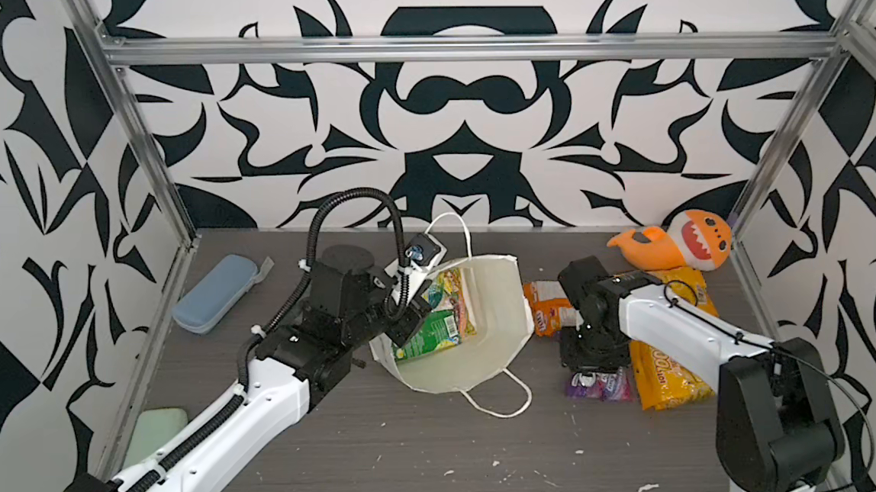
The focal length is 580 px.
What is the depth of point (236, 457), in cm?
50.5
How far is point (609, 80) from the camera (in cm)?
102.3
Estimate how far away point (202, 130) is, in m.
1.092
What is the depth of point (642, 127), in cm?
110.1
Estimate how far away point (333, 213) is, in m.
0.569
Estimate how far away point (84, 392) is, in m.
0.936
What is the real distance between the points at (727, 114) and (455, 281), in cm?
59.3
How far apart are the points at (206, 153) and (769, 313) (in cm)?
116.2
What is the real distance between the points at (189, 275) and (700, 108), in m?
1.053
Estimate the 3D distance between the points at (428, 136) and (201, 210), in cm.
51.7
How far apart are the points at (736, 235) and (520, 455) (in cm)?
73.0
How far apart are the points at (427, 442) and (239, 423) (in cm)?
47.8
